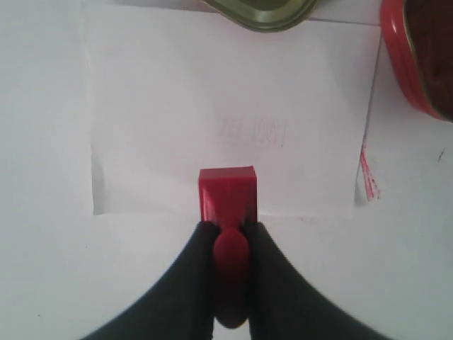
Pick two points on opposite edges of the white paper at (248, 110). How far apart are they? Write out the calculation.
True span ≈ 14.1 cm
Opposite edges: (92, 108), (366, 112)
Apparent span = √((366 - 92)² + (112 - 108)²) = 274 px
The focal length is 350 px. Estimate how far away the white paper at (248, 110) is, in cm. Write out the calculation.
Depth = focal length × true span / apparent span = 350 × 14.1 / 274 = 18.0 cm
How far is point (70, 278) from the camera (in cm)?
19.5
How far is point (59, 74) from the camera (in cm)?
16.8
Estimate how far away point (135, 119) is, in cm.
17.6
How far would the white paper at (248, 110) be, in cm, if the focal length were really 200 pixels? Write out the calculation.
Depth = focal length × true span / apparent span = 200 × 14.1 / 274 = 10.3 cm
